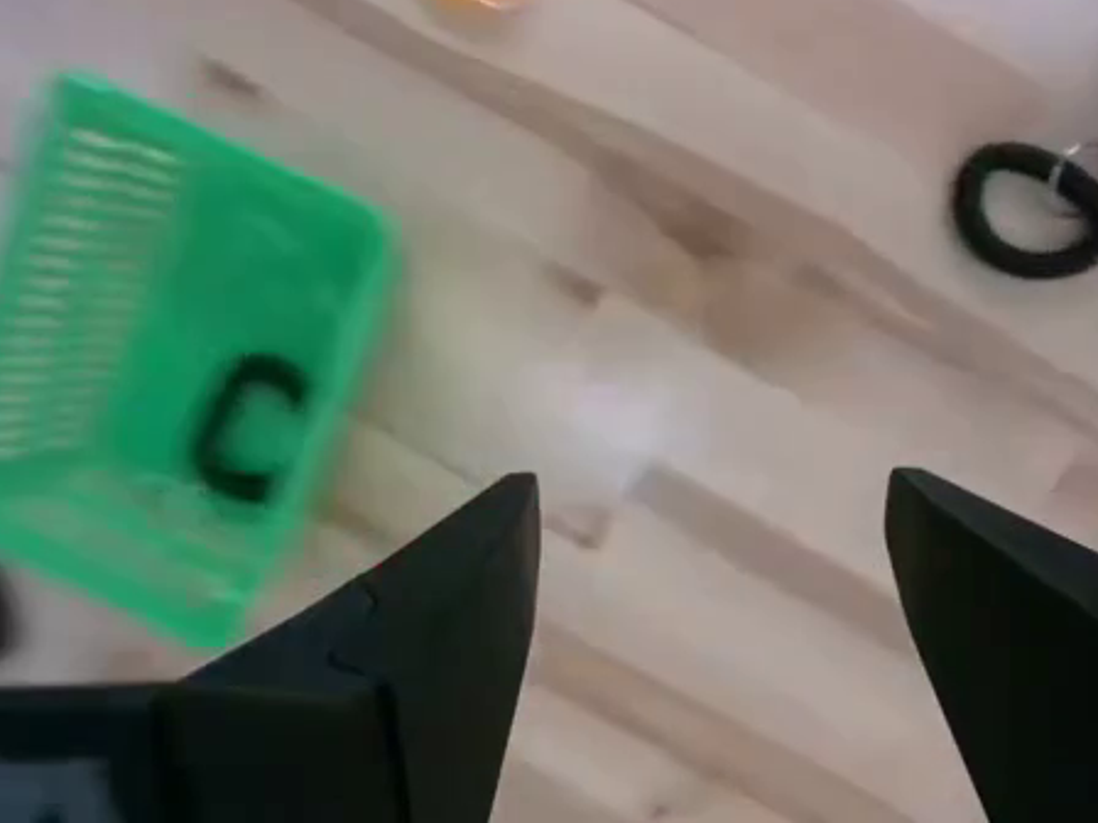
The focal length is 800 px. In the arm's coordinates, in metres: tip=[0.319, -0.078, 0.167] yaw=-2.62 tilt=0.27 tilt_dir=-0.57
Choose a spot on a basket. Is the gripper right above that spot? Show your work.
Basket: at (153, 361)
Spot straight below the gripper: (745, 372)
Error right in the image ≈ -0.214 m
Error up in the image ≈ 0.002 m
Image right, in the arm's axes = (cos(yaw), sin(yaw)) = (cos(-2.62), sin(-2.62)) = (-0.867, -0.498)
Image up, in the arm's axes = (-sin(yaw), cos(yaw)) = (0.498, -0.867)
Move = error right · image right + error up · image up = -0.214 · (-0.867, -0.498) + 0.002 · (0.498, -0.867) = (0.187, 0.105) m
Target = tip + move = (0.319, -0.078) + (0.187, 0.105) = (0.506, 0.027) m
Length of the move = √(0.187² + 0.105²) = 0.214 m
Lined up (within 0.02 m)? 0.214 ≥ 0.02, so no
